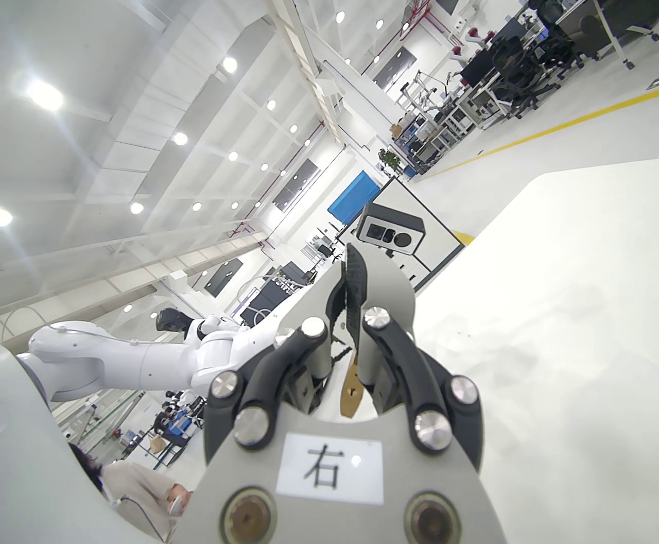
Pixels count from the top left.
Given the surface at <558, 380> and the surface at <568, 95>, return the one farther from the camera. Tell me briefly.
The surface at <568, 95> is deeper.

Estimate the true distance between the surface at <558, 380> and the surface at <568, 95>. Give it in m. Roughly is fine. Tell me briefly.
Roughly 3.9 m.

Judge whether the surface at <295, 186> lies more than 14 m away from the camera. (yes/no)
no

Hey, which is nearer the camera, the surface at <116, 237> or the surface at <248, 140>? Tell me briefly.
The surface at <116, 237> is closer.

